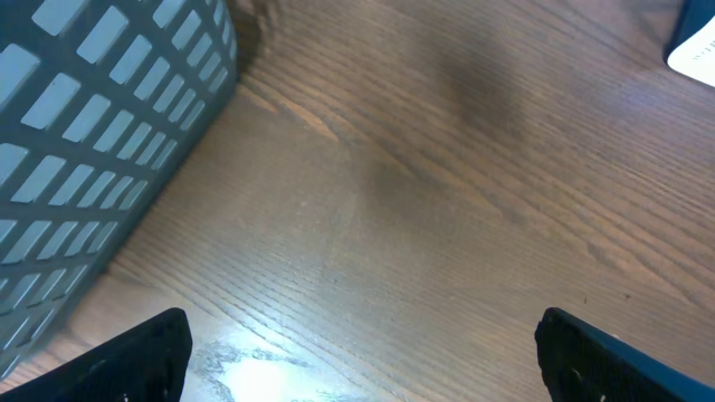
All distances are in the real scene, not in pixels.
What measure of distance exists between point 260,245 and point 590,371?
0.277 m

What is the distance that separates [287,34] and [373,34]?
82 mm

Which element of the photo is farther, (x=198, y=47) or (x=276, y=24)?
(x=276, y=24)

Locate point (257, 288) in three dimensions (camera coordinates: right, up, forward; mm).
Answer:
(-88, -74, 310)

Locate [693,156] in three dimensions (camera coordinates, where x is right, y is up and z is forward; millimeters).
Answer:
(310, 42, 334)

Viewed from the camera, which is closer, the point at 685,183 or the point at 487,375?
the point at 487,375

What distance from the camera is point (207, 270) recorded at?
31.1 centimetres

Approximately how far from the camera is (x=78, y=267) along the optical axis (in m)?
0.257

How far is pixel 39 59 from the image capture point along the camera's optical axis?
139 mm

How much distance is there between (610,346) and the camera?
0.070m

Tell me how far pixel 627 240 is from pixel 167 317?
1.214ft

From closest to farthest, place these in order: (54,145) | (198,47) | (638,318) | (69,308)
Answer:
1. (54,145)
2. (198,47)
3. (69,308)
4. (638,318)

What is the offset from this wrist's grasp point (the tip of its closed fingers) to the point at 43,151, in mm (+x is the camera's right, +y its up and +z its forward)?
(-145, 57, 70)

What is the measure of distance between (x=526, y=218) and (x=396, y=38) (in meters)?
0.206

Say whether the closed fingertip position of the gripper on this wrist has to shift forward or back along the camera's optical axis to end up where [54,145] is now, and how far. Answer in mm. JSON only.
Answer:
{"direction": "forward", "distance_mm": 73}

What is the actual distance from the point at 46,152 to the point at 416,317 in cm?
27.0

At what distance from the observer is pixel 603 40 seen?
34.8 centimetres

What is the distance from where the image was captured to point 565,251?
320 mm

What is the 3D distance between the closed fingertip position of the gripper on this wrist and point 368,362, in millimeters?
232

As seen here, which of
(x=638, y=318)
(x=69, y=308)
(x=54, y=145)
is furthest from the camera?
(x=638, y=318)

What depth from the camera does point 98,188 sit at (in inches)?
8.65

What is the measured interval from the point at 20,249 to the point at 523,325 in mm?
351

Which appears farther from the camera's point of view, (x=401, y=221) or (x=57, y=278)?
(x=401, y=221)

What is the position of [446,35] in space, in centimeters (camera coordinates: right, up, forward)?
(8.2, 15.9, 34.5)

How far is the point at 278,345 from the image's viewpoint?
304 mm

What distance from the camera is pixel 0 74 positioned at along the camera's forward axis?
130mm

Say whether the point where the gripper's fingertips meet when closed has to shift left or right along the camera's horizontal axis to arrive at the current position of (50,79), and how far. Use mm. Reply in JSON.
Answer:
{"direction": "left", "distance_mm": 127}
